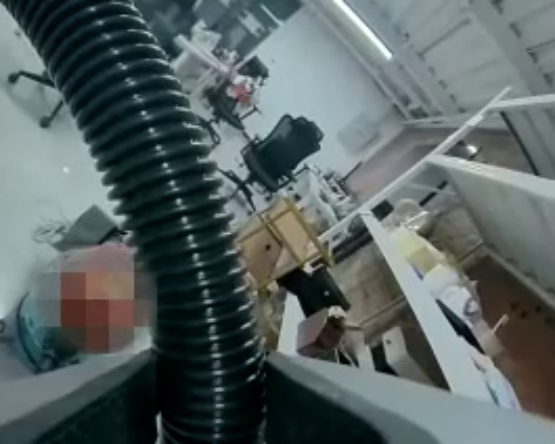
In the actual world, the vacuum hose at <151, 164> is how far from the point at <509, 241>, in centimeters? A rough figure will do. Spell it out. one hundred fifty-three centimetres
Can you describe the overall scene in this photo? This is a tilted view of an indoor workspace with a pale floor, where a ribbed black tube runs down through the foreground. A dark office chair stands farther back, and white frame bars cross the right side above assorted clutter. A pixelated patch hides part of the lower left.
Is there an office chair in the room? Yes, a dark one.
